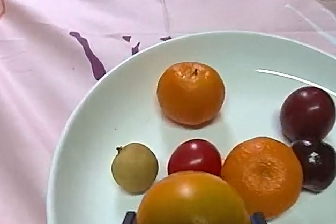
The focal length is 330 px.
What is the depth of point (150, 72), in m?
0.228
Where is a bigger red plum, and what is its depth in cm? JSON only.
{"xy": [307, 114], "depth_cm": 20.5}
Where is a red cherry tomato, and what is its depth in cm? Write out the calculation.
Location: (194, 157)
Endpoints: (170, 156), (221, 157)
Size in pixels = √((221 - 170)² + (157 - 156)²) = 51 px
Real size ≈ 2.9 cm
Distance = focal length · real size / size in pixels = 330 · 2.9 / 51 = 18.8 cm
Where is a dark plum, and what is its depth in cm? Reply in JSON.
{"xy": [316, 165], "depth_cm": 19.1}
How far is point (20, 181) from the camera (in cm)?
19.4
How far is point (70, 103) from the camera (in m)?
0.242
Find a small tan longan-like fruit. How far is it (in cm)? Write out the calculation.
Location: (134, 168)
Endpoints: (126, 192), (143, 144)
Size in pixels = √((143 - 126)² + (192 - 144)²) = 51 px
Real size ≈ 3.0 cm
Distance = focal length · real size / size in pixels = 330 · 3.0 / 51 = 19.4 cm
